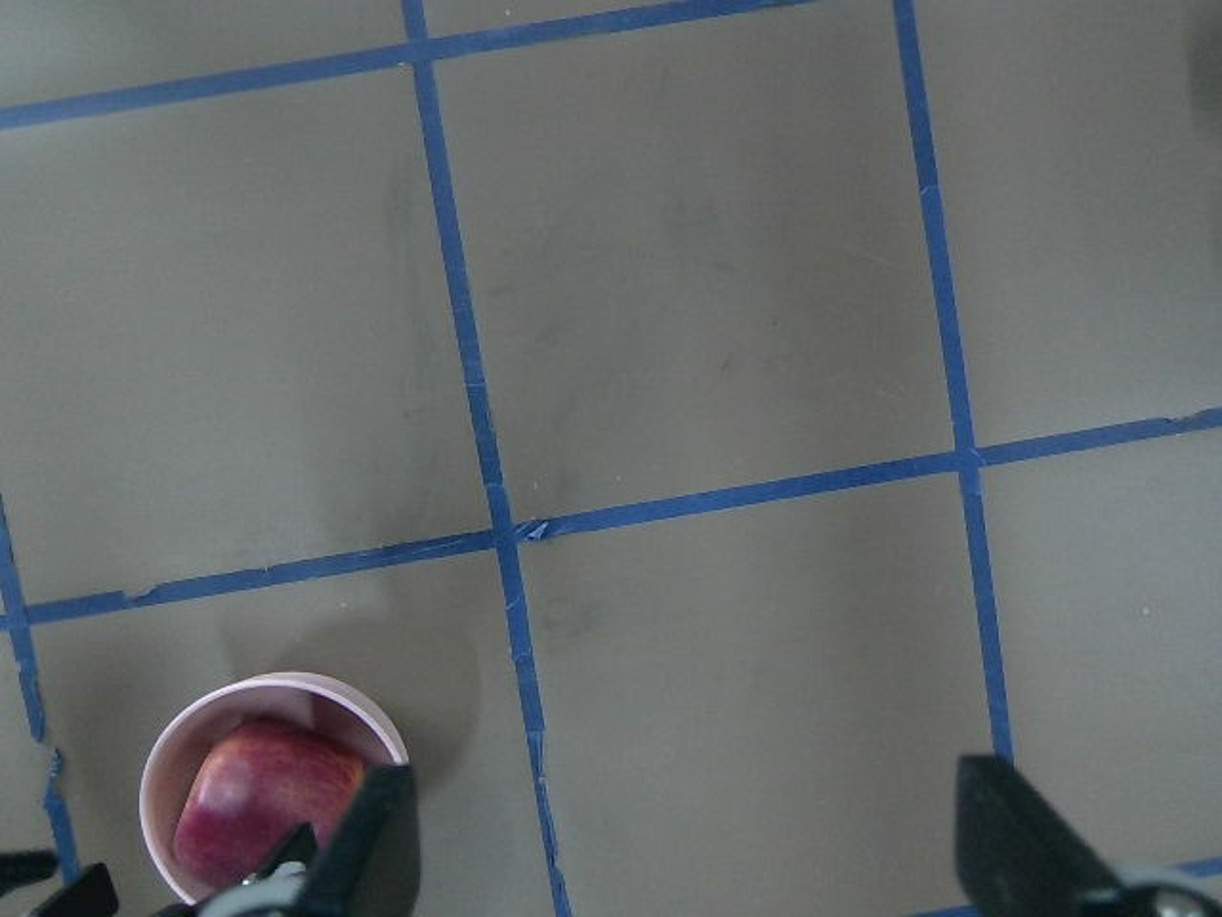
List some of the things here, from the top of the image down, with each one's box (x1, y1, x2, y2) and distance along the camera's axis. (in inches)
pink bowl: [139, 672, 409, 904]; 16.9 in
red apple: [172, 718, 367, 888]; 15.2 in

